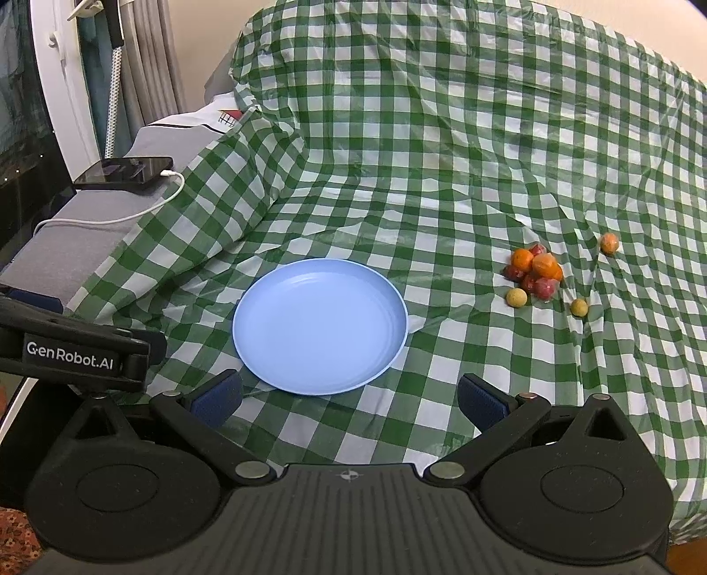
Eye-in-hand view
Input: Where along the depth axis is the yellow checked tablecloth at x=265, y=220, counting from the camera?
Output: This image doesn't seem to have a yellow checked tablecloth in it.
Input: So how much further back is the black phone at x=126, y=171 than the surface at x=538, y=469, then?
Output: That's about 305 millimetres.
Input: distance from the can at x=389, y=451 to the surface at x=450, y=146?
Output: I don't see any can in this image.
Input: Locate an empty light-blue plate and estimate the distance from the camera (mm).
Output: x=283, y=350, 361 millimetres
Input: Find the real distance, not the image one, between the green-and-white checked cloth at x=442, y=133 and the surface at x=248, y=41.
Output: Looks like 493 millimetres.
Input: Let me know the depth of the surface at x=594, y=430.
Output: About 70 millimetres from the camera.
